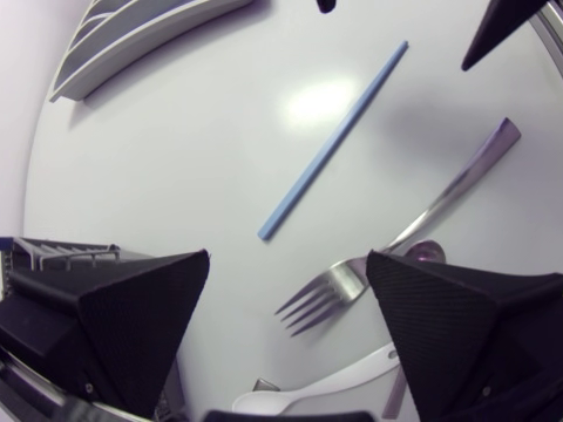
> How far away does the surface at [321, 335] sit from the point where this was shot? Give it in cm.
approximately 15.7 cm
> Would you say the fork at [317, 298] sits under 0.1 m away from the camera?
no
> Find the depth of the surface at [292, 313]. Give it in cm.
approximately 16.5 cm
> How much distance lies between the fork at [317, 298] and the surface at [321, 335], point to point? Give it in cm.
approximately 2.6 cm
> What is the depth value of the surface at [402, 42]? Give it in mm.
approximately 153 mm
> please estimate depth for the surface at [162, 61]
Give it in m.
approximately 0.243 m
